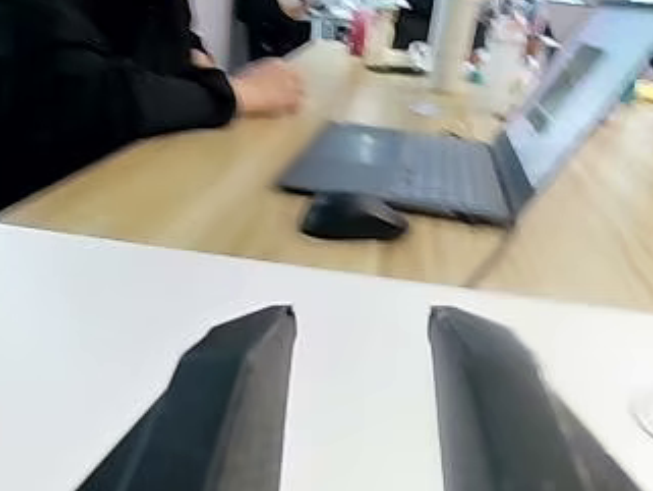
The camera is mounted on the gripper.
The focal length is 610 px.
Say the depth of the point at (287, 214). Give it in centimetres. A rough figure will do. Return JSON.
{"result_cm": 56}
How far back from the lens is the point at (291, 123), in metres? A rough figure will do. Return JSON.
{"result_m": 0.90}
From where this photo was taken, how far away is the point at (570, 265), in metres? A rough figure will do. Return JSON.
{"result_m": 0.52}
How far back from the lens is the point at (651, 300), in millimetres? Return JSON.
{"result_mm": 482}
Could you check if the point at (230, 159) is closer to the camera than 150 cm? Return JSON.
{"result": true}
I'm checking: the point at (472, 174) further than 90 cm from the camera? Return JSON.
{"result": false}
